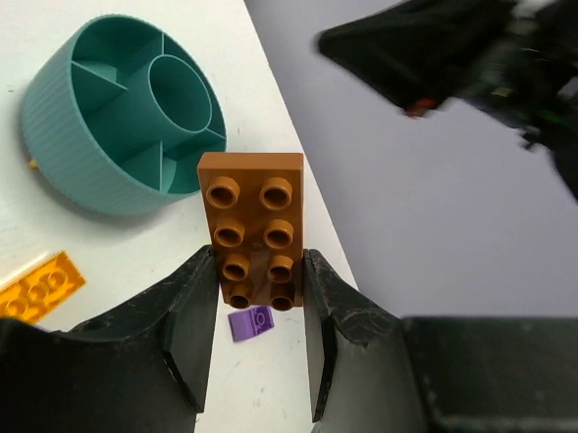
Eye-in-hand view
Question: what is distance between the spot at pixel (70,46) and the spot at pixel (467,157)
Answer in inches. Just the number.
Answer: 23

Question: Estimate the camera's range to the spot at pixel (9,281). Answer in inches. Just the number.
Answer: 10

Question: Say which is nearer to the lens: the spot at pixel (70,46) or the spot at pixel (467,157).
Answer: spot at pixel (70,46)

